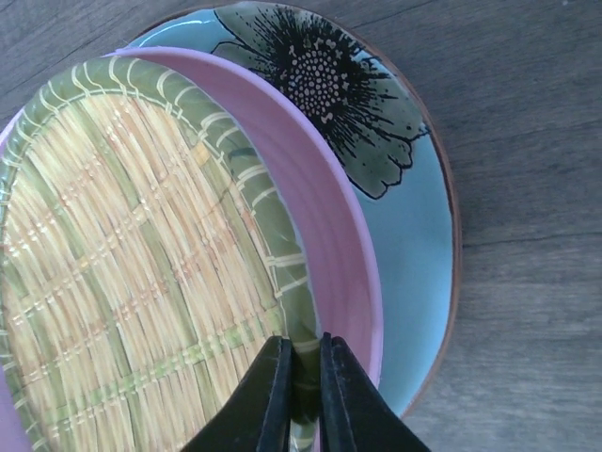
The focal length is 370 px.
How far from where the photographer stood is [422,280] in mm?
124

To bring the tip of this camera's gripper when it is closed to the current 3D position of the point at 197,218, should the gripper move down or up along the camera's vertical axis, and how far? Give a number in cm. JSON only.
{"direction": "up", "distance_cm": 3.7}

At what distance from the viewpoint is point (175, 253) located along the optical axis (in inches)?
6.13

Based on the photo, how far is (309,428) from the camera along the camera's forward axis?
0.272 ft

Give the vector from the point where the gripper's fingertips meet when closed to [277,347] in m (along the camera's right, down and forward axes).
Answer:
(-0.006, -0.007, -0.013)

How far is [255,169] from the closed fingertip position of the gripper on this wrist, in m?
0.05

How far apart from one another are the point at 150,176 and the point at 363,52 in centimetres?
9.9

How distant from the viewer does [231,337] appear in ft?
0.48

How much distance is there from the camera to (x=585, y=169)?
126 millimetres

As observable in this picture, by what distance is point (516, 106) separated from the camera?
0.436 feet

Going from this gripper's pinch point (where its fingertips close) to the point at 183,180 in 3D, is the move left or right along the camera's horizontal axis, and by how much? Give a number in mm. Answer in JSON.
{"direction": "left", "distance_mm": 48}

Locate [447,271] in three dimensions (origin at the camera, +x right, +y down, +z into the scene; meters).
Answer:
(0.048, 0.015, 0.120)

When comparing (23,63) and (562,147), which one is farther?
(23,63)

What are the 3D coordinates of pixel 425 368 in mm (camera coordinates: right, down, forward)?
(42, 47, 120)

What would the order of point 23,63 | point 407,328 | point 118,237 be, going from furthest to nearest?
point 23,63, point 118,237, point 407,328

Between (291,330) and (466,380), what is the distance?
0.298 feet

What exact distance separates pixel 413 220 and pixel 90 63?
0.14 meters

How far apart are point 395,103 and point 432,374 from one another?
0.09m

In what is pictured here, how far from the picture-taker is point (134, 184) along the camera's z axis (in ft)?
0.53

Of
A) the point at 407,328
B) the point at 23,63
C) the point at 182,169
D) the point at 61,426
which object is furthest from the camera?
the point at 23,63

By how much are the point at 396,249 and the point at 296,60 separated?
83 mm

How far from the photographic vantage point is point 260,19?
0.14m

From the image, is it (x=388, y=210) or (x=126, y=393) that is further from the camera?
(x=126, y=393)

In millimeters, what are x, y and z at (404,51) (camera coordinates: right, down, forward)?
(43, -70, 147)

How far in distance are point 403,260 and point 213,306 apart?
0.08 metres

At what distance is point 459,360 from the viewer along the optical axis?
0.460 ft

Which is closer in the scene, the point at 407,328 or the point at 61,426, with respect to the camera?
the point at 407,328
